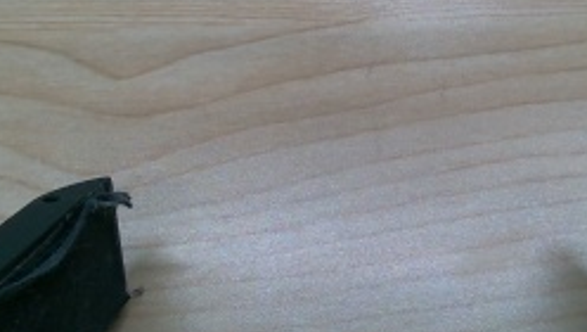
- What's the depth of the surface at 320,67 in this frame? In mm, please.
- Approximately 120 mm
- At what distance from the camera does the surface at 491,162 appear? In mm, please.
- Approximately 107 mm
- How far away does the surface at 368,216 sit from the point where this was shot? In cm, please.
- Approximately 10.2 cm
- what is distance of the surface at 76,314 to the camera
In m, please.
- Approximately 0.074 m
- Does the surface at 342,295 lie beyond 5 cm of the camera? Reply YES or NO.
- YES
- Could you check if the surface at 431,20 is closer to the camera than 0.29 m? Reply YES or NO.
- YES
